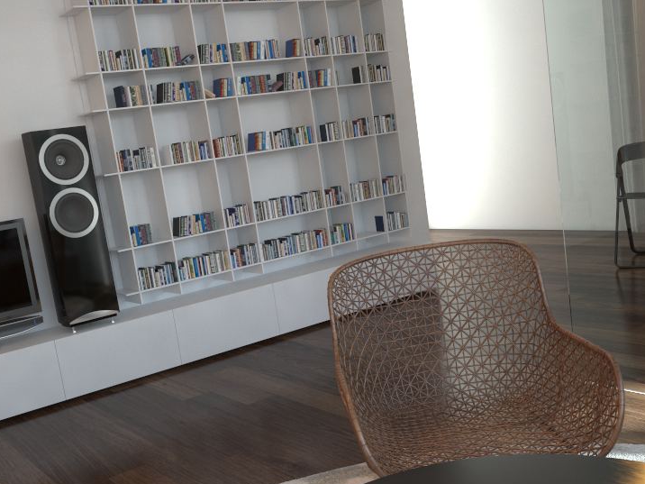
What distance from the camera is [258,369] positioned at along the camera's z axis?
4021 mm

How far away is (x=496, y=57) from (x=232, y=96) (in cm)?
366

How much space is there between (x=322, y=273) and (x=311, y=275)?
9cm

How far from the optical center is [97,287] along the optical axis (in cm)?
397

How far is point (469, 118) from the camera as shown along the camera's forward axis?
7.79 m

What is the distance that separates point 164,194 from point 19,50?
1.02 meters

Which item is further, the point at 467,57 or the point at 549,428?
the point at 467,57

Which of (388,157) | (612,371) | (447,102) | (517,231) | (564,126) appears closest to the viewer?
(612,371)

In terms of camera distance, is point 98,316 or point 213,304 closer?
point 98,316

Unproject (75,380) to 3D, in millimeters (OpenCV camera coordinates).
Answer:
(-1223, 685, 3875)

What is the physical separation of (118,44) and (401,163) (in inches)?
77.4

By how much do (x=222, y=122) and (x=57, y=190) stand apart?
3.95ft

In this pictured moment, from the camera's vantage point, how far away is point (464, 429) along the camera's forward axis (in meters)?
2.38

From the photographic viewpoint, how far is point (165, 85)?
4.30 meters

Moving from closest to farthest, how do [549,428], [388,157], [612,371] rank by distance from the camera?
[612,371] < [549,428] < [388,157]

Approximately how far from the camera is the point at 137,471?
9.44 feet

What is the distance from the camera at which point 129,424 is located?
3432 mm

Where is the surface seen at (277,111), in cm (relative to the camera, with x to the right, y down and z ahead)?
(-28, -81, 498)

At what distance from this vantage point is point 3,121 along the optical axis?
3999mm

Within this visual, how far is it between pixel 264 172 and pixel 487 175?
3424mm

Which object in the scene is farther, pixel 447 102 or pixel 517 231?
pixel 447 102

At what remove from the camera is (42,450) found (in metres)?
3.24

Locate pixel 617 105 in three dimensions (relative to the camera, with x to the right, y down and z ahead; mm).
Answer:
(1037, -481, 2864)
